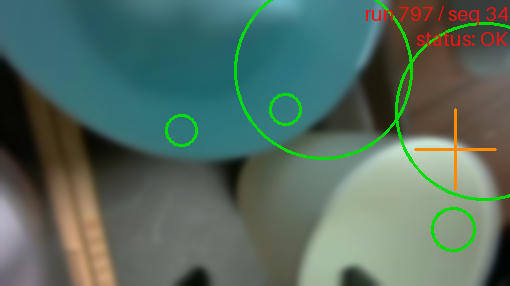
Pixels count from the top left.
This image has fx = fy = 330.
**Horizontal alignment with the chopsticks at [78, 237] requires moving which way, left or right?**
left

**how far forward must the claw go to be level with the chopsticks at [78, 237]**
around 4.1 cm

